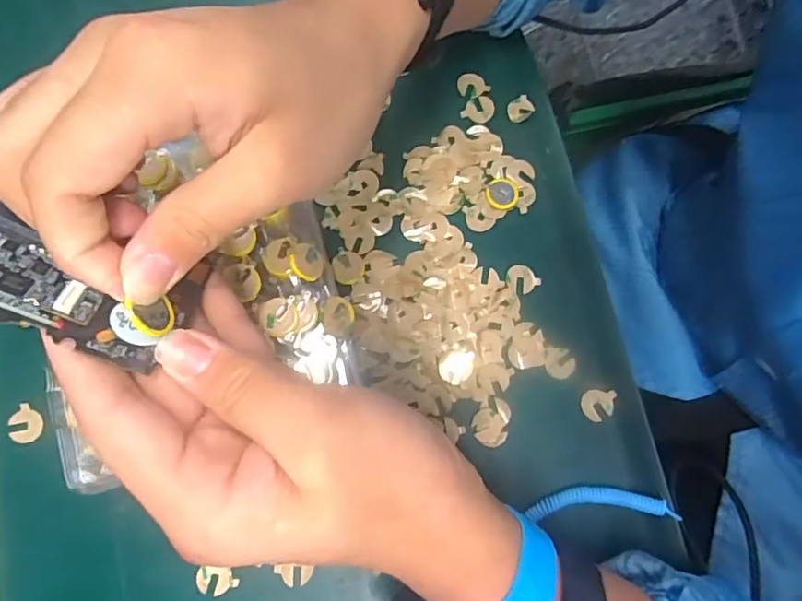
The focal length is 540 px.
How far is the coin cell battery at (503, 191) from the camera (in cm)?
33.4
